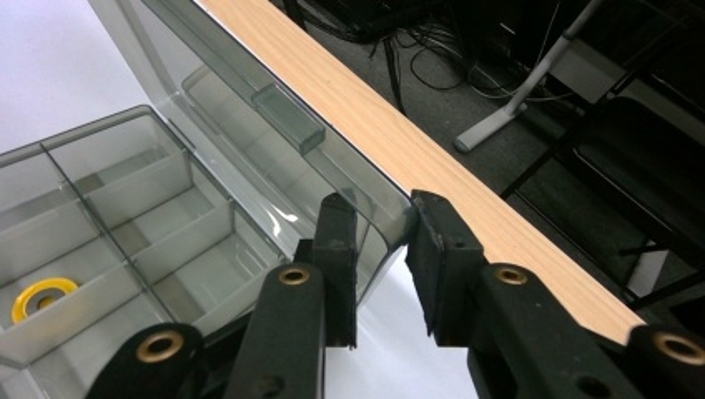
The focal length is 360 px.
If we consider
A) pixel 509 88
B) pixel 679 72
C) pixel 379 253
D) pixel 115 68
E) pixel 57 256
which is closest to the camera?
pixel 379 253

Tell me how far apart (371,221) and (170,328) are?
0.050m

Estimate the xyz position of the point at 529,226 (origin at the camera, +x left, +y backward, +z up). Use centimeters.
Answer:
(-17.9, -36.2, -2.8)

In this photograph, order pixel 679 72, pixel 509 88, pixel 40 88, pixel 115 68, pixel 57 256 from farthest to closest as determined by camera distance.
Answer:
1. pixel 509 88
2. pixel 679 72
3. pixel 115 68
4. pixel 40 88
5. pixel 57 256

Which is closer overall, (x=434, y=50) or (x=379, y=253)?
(x=379, y=253)

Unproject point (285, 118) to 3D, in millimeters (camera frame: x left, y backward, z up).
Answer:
(17, -94, 21)

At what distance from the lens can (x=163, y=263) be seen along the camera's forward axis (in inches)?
8.29

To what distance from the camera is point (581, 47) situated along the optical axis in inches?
49.68

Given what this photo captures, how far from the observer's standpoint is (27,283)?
20.3cm

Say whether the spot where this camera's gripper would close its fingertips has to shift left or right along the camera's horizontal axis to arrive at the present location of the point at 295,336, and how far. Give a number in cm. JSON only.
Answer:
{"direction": "left", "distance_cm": 1.7}

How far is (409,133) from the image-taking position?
394mm

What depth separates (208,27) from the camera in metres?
0.100

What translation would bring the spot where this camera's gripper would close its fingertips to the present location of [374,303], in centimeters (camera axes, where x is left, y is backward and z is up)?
(-0.7, -13.8, -6.6)

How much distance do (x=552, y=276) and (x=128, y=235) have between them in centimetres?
34.9

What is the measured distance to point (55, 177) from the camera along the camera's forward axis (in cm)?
23.0

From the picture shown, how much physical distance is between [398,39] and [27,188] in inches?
66.87

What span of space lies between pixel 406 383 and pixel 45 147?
260 mm

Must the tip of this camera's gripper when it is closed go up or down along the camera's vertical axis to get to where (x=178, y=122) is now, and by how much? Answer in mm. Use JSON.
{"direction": "up", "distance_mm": 58}

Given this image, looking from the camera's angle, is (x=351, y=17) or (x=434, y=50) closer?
(x=351, y=17)

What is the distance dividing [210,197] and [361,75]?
1334 mm

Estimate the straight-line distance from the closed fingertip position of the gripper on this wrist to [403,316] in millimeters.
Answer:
159

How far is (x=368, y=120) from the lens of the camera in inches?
15.29

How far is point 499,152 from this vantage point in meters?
1.432

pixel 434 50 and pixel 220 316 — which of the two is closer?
pixel 220 316

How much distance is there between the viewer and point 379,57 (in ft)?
5.199

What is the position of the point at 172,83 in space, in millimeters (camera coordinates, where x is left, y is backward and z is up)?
(96, -192, 61)

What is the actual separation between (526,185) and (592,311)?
115.4 cm
